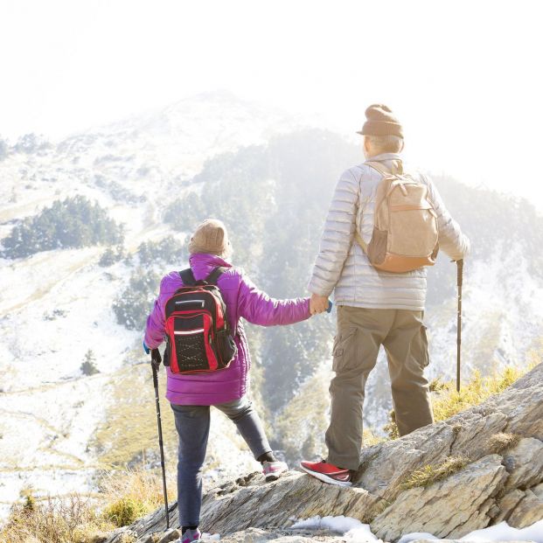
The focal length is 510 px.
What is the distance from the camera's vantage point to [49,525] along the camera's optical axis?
688 cm

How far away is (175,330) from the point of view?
448cm

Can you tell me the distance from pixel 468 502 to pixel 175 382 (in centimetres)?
260

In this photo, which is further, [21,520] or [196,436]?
[21,520]

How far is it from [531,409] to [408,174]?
2.37m

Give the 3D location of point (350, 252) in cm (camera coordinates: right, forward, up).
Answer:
(74, 482, 18)

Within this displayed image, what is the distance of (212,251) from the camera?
486cm

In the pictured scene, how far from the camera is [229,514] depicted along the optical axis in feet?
18.2

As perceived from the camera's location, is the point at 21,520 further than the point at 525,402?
Yes

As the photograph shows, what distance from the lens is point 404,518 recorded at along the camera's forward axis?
4.10 m

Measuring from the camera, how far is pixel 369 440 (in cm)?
842

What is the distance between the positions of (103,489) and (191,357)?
6.24 m

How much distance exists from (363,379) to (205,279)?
173cm

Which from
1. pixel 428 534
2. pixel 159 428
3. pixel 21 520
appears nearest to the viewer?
pixel 428 534

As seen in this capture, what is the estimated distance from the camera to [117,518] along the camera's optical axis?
7.73m

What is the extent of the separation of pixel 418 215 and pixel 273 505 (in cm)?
320

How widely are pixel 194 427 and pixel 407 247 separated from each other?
2.52m

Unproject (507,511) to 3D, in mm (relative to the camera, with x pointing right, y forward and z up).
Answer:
(1718, 3719, -1743)

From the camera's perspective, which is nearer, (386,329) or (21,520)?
(386,329)

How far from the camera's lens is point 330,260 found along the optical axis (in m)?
4.69

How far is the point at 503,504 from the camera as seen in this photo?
12.4 feet

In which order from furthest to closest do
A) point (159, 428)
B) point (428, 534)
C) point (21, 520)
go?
point (21, 520), point (159, 428), point (428, 534)

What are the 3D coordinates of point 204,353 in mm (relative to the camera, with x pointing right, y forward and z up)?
(-584, 4438, -714)
